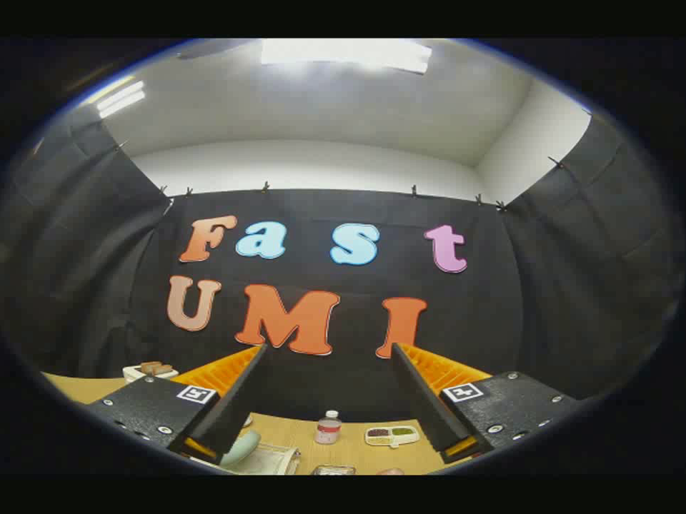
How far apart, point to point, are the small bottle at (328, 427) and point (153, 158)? 2434 millimeters.
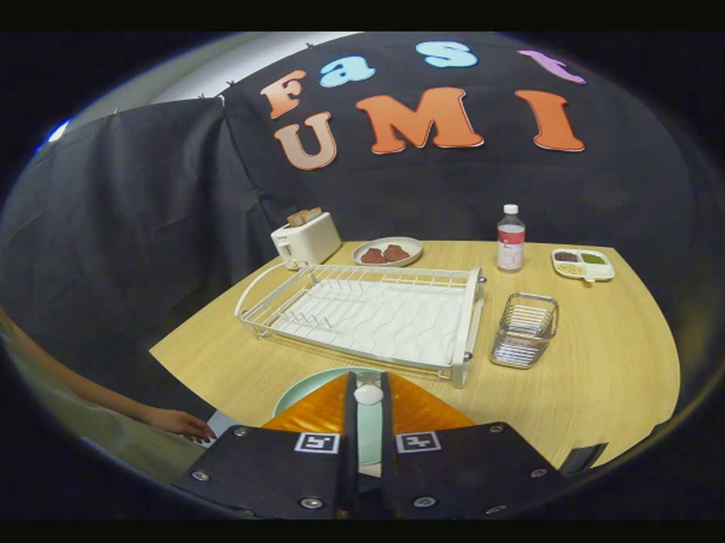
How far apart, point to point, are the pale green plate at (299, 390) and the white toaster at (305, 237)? 532 millimeters.
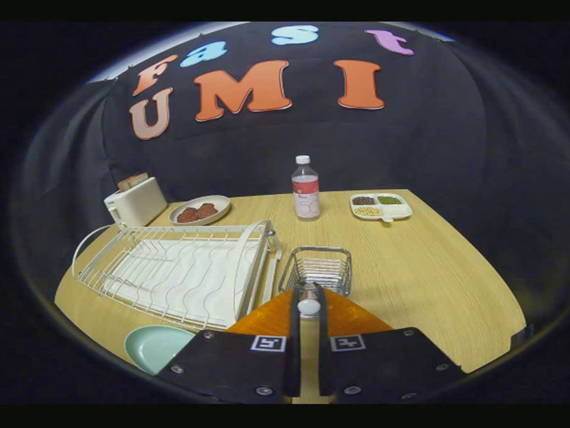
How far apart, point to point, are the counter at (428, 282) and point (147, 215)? 816 millimeters.
